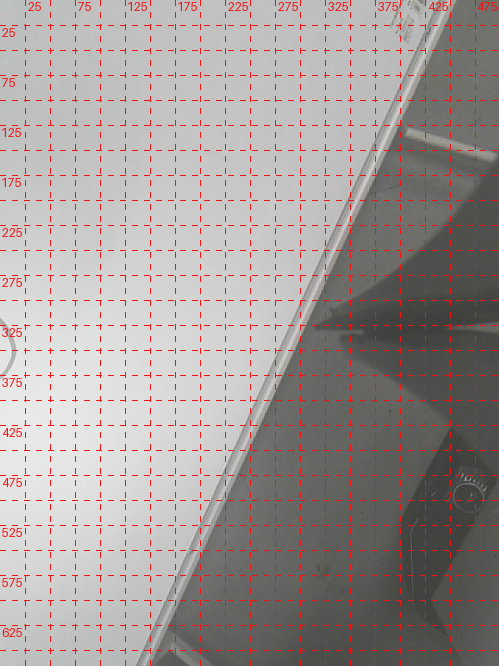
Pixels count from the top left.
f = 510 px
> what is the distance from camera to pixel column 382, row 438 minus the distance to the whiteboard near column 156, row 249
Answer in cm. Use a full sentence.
In this image, pixel column 382, row 438 is behind the whiteboard near column 156, row 249 by roughly 67.6 cm.
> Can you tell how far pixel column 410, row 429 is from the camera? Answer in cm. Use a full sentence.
The camera sees pixel column 410, row 429 at a depth of 103.4 cm.
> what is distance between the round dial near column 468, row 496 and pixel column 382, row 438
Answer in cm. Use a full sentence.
The distance of the round dial near column 468, row 496 from pixel column 382, row 438 is about 23.8 cm.
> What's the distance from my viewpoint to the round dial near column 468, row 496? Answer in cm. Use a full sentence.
In this image, the depth of the round dial near column 468, row 496 is roughly 83.4 cm.
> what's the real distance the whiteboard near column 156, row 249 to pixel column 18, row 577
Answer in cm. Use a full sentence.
distance from the whiteboard near column 156, row 249 to pixel column 18, row 577 is roughly 28.5 cm
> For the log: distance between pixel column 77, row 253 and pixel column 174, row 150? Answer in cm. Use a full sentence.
The segment joining pixel column 77, row 253 and pixel column 174, row 150 has a length of 9.8 cm.
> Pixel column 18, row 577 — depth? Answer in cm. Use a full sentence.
The camera sees pixel column 18, row 577 at a depth of 41.5 cm.
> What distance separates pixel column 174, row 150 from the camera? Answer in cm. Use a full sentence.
Pixel column 174, row 150 has a depth from the camera of 35.9 cm.
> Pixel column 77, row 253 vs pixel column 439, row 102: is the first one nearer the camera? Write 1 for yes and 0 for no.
1
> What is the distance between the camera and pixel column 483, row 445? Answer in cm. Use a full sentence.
From where the picture was taken, pixel column 483, row 445 is about 6.4 cm away.
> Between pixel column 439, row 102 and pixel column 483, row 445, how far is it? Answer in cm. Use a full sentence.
The straight-line distance between pixel column 483, row 445 and pixel column 439, row 102 is 107.6 cm.
